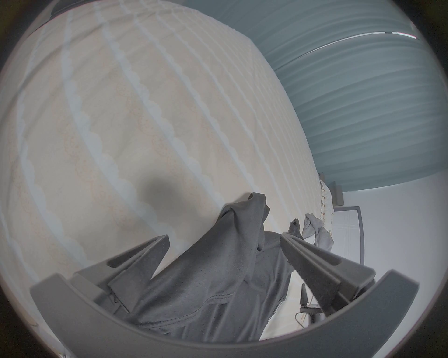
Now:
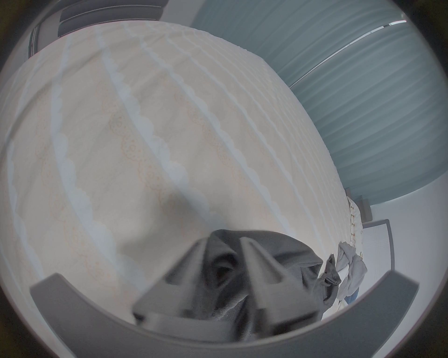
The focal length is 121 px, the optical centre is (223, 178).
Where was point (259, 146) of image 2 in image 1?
[223, 104]
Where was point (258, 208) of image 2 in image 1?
[215, 146]
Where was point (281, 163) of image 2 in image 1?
[244, 122]
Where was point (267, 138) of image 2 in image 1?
[233, 100]
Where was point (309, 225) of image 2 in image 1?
[269, 180]
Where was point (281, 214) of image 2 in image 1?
[238, 158]
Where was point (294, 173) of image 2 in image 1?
[256, 133]
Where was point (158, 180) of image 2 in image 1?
[139, 111]
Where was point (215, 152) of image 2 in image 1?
[183, 100]
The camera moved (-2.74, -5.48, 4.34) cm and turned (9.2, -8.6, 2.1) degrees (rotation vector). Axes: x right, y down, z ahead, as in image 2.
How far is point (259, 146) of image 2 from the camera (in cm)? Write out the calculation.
In image 1: (223, 104)
Lens distortion: too large to triangulate
Estimated depth ≈ 17.7 cm
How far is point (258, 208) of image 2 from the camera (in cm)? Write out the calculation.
In image 1: (215, 146)
Lens distortion: small
Without the rotation = (215, 146) rotated by (-9.2, 8.6, -2.1) degrees = (232, 166)
Parallax in y = 166 - 208 = -42 px
Pixels from centre = 166 - 178 = -12 px
Depth = (focal length · move down - pixels from centre · move ahead) / parallax = (121 · (-5.48) - (-12) · 4.34) / (-42) = (-663.08 - (-52.08)) / (-42) = -611 / (-42) = 14.5 cm
